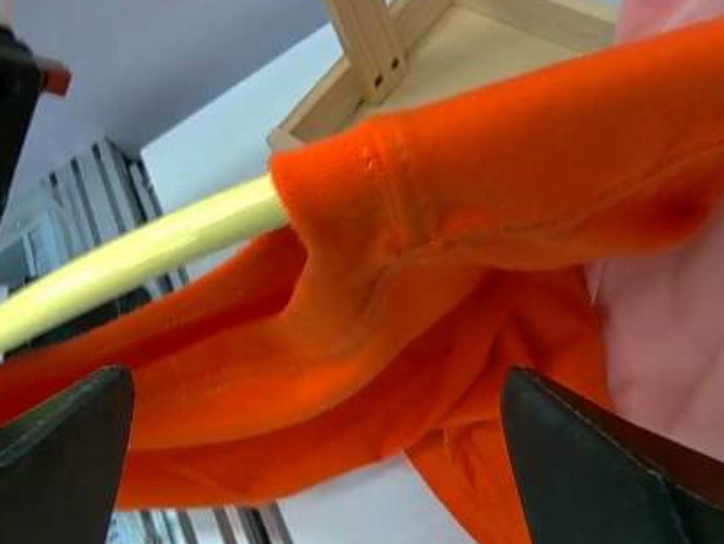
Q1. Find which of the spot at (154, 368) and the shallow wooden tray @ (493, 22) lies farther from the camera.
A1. It would be the shallow wooden tray @ (493, 22).

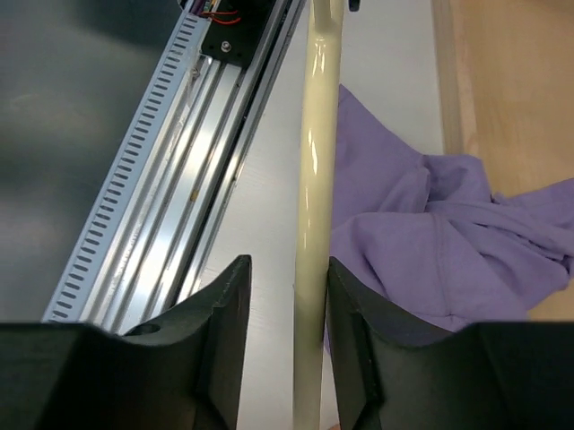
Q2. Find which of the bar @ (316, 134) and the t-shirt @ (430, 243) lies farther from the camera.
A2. It would be the t-shirt.

